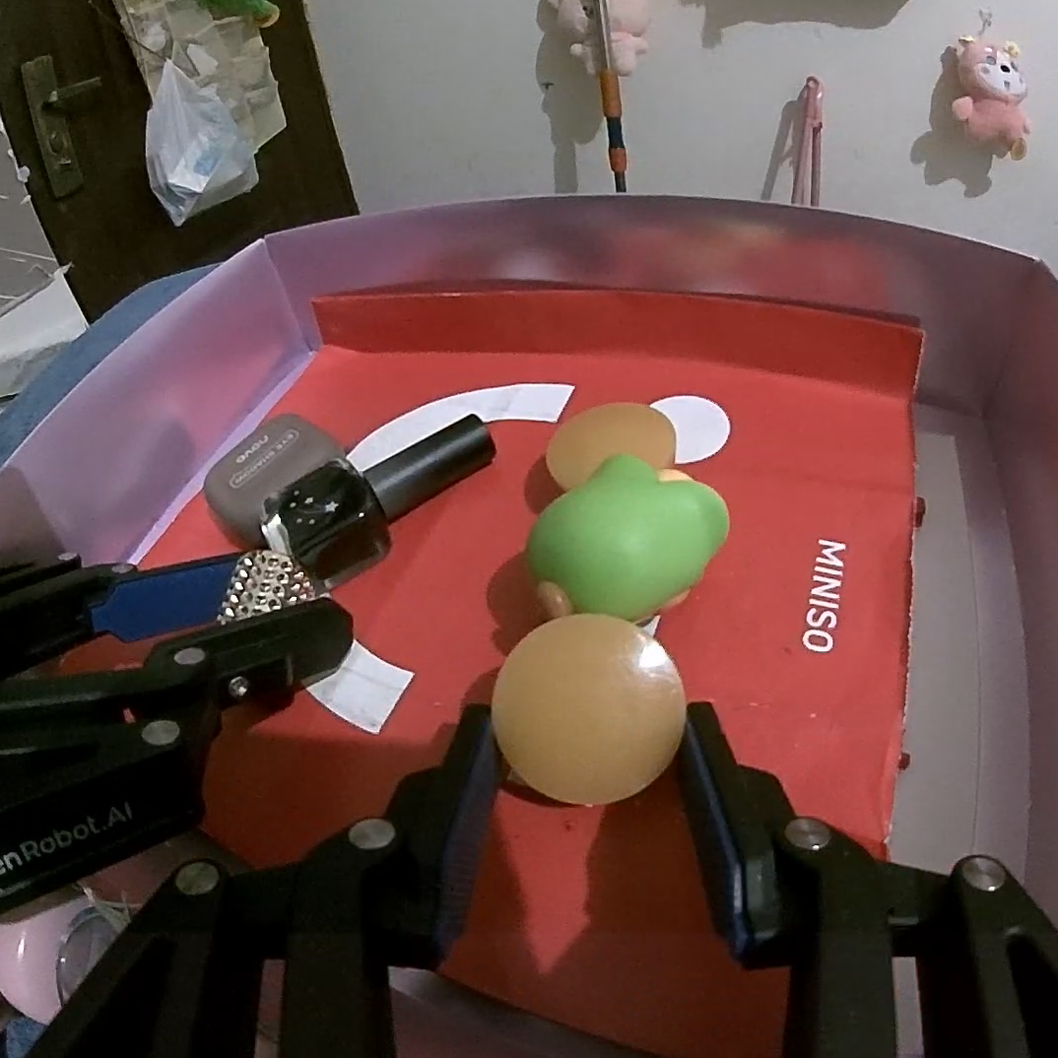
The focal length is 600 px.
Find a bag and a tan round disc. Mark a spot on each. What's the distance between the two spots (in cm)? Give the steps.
Bag: at (198, 154), depth ≈ 65.3 cm
Tan round disc: at (586, 695), depth ≈ 11.1 cm
Offset across the image ≈ 93.8 cm
Depth offset = 65.3 − 11.1 = 54.2 cm
Distance = √(offset across the image² + depth offset²) = √(93.8² + 54.2²) = 108.3 cm
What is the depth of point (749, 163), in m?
1.014
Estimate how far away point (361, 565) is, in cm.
17.2
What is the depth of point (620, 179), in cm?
98.3
